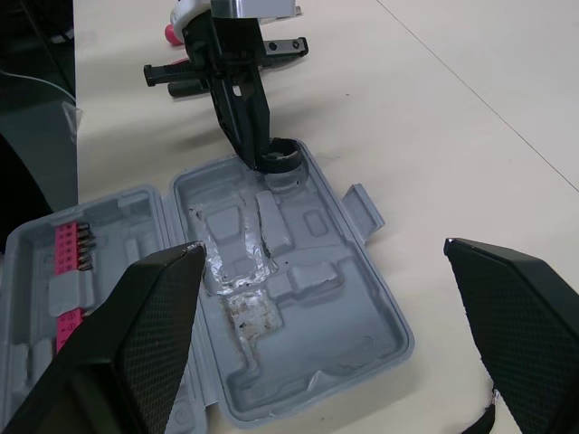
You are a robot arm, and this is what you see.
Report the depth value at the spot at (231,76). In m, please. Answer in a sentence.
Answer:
The spot at (231,76) lies at roughly 0.264 m from the camera.
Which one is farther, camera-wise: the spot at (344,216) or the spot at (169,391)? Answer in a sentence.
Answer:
Measured from the camera, the farther of the spot at (344,216) and the spot at (169,391) is the spot at (344,216).
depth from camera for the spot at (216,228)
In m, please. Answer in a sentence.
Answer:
Looking through the camera, the spot at (216,228) is about 0.278 m away.
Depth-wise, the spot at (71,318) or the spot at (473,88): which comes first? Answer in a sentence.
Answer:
Between the spot at (71,318) and the spot at (473,88), the lens is nearest to the spot at (71,318).
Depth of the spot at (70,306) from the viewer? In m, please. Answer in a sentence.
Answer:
From the lens, the spot at (70,306) is about 0.239 m away.
